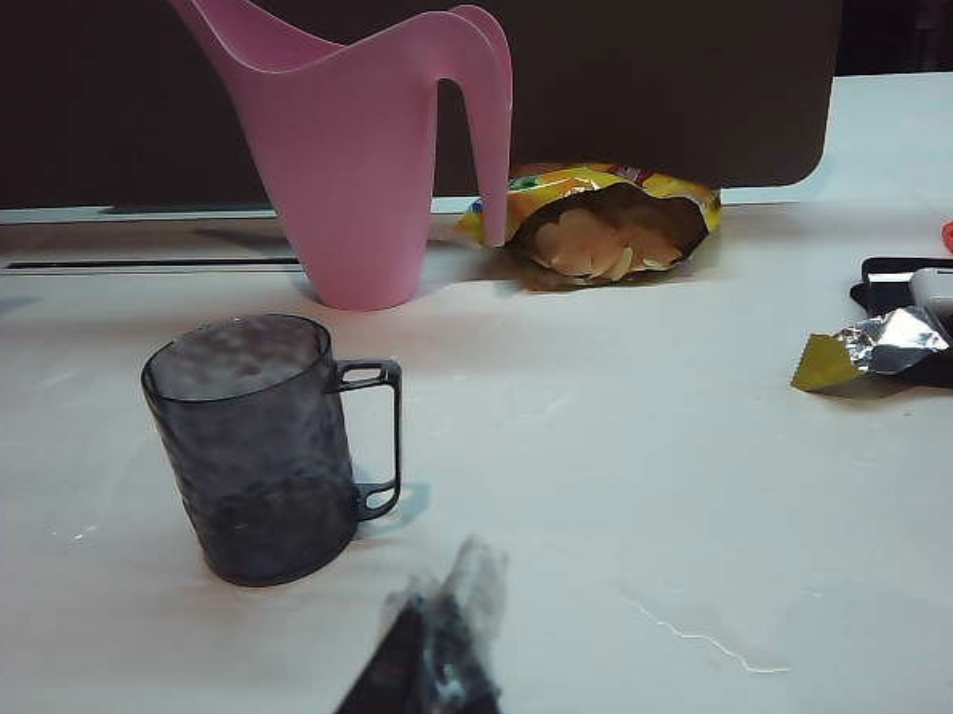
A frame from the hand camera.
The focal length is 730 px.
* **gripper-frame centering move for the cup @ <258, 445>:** 91 mm to the left, then 110 mm down
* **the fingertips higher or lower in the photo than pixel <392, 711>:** higher
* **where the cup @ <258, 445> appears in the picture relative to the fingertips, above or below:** above
